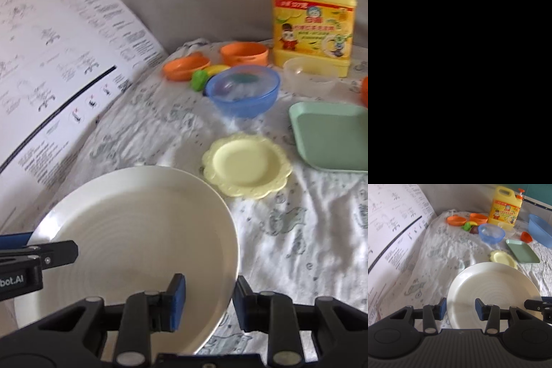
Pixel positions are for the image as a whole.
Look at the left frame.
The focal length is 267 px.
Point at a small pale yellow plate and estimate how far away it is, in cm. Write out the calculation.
Pixel: (246, 164)
Opposite edges: (202, 162), (292, 170)
Apparent size = sqrt((292 - 202)^2 + (170 - 162)^2) = 90 px
Real size ≈ 10.0 cm
Distance = focal length * real size / apparent size = 267 * 10.0 / 90 = 29.7 cm
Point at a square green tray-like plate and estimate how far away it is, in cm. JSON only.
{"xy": [343, 141], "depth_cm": 30.7}
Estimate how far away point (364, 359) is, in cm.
4.9
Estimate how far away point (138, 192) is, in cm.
20.5
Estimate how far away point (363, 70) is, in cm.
40.4
